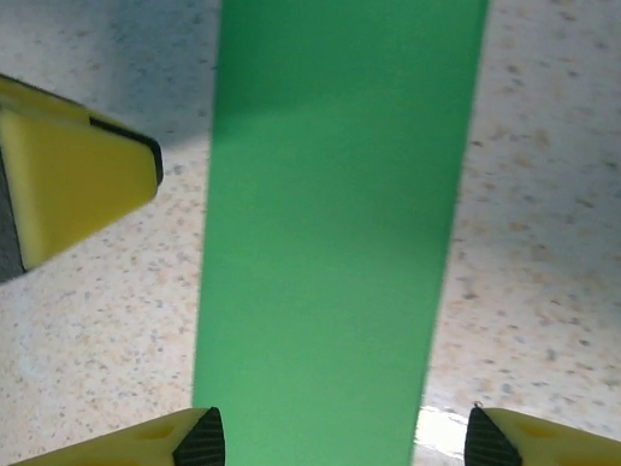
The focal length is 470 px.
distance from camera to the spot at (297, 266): 7 inches
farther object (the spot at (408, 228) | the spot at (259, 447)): the spot at (259, 447)
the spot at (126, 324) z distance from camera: 9 inches
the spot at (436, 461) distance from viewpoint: 6 inches
